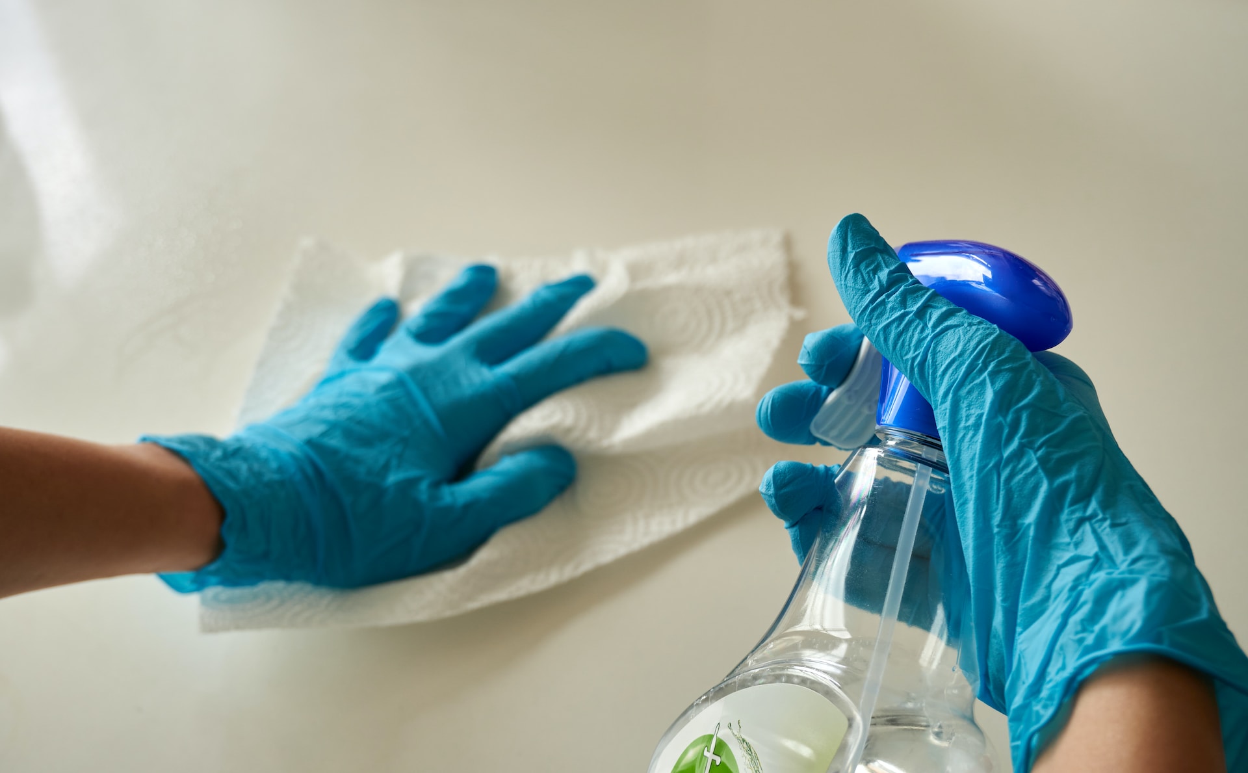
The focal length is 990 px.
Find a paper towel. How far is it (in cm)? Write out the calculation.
Location: (606, 421)
Edges: (201, 596), (795, 311)
Span in the image = √((795 − 201)² + (596 − 311)²) = 659 px
Real span ≈ 27.0 cm
Depth = focal length × real span / span in the image = 990 × 27.0 / 659 = 40.6 cm
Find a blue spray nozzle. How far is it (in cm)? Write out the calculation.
Location: (986, 300)
Edges: (876, 412), (1026, 260)
Span in the image = √((1026 − 876)² + (412 − 260)²) = 214 px
Real span ≈ 5.4 cm
Depth = focal length × real span / span in the image = 990 × 5.4 / 214 = 25.0 cm
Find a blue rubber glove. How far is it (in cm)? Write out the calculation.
Location: (401, 442)
Edges: (169, 581), (618, 330)
Span in the image = √((618 − 169)² + (581 − 330)²) = 514 px
Real span ≈ 20.2 cm
Depth = focal length × real span / span in the image = 990 × 20.2 / 514 = 38.9 cm
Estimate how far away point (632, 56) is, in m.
0.548
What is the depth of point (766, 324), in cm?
42.8
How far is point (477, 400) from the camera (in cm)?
41.0
